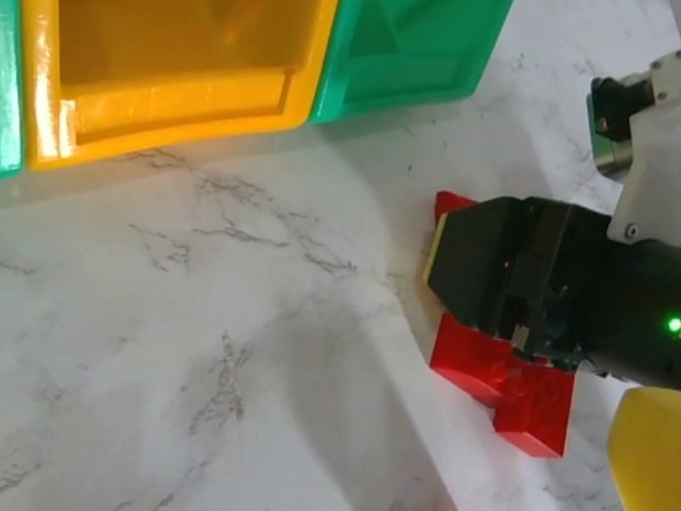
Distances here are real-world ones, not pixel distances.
Prompt: What is the direct line distance between point [157, 413] and point [673, 174]?
Response: 0.223 m.

Prompt: What margin of depth does point [512, 461] have over point [157, 413]?
Response: 0.111 m.

Prompt: Check whether the distance from the camera to point [373, 45] exceeds 0.74 m.
Response: No.

Prompt: What's the straight distance from point [102, 365] over to point [373, 45]?
Response: 0.228 m.

Prompt: Point [102, 365] further away than point [204, 245]?
Response: No.

Prompt: Please verify whether the lens is less than 0.5 m from point [673, 174].
Response: Yes.

Prompt: Tell me the distance between the camera and point [667, 384].
Response: 0.234 m.

